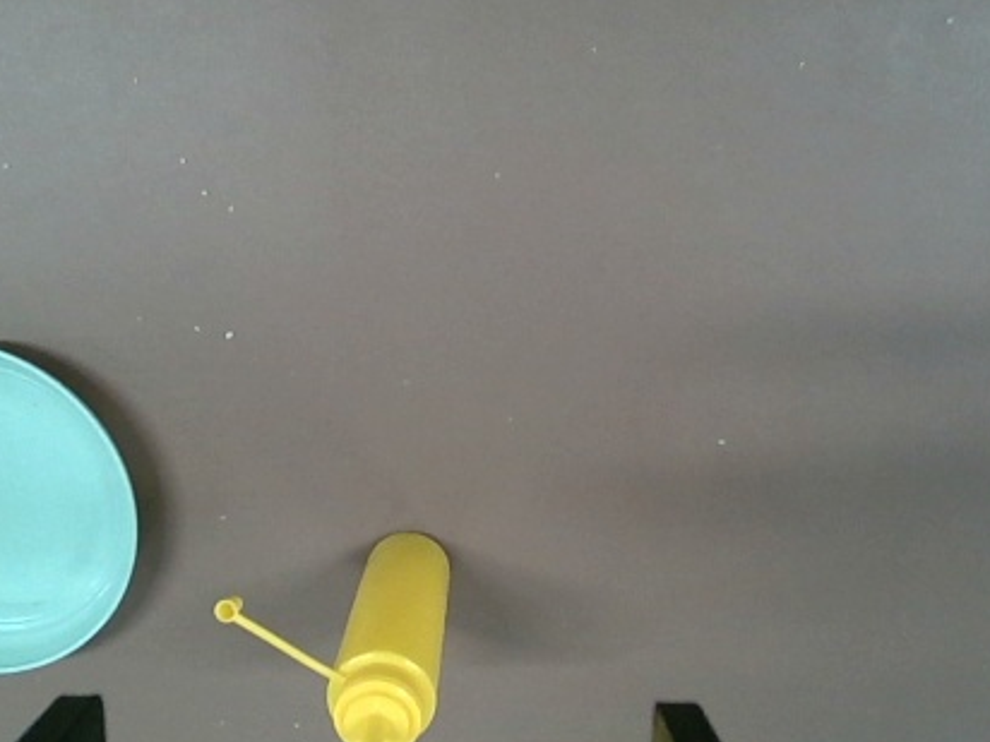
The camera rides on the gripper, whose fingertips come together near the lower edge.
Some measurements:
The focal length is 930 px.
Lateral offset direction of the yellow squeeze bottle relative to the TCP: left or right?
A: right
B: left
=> B: left
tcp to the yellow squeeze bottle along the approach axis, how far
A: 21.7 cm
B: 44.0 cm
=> A: 21.7 cm
